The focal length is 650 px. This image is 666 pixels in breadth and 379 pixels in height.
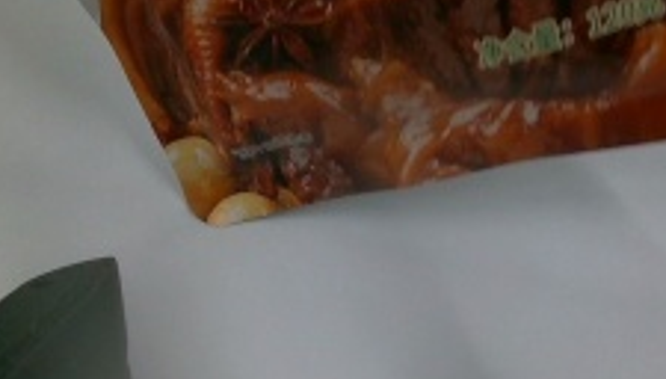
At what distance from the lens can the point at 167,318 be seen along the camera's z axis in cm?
19.1

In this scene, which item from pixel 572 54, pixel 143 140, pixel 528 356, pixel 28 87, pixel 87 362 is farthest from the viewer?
pixel 28 87

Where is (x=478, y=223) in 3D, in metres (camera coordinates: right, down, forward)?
(0.045, 0.011, 0.196)

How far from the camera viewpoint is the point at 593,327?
0.569 feet

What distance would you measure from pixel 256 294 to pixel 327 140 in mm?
51

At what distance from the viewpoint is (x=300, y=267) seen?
7.69 inches

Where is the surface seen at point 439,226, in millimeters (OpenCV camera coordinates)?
(33, 12, 197)

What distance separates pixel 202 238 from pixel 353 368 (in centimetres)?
6.5

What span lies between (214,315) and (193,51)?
75 millimetres

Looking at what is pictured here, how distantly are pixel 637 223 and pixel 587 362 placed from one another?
4.8 centimetres

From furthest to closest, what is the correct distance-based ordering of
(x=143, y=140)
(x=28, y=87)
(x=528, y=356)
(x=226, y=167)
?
(x=28, y=87), (x=143, y=140), (x=226, y=167), (x=528, y=356)

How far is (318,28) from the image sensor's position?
16.0 cm

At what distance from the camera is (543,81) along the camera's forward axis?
0.15 meters

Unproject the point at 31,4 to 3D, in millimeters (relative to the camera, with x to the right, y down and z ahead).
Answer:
(-123, -75, 277)

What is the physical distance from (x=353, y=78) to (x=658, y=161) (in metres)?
0.11

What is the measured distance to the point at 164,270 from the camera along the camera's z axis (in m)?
0.20

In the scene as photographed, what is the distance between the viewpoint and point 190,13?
0.17 m

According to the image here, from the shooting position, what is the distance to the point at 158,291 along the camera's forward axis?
0.20m

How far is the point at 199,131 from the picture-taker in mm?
188

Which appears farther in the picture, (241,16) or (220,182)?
(220,182)

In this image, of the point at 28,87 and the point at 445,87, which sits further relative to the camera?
the point at 28,87

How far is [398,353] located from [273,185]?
6.2 centimetres

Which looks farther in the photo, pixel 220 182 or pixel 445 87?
pixel 220 182
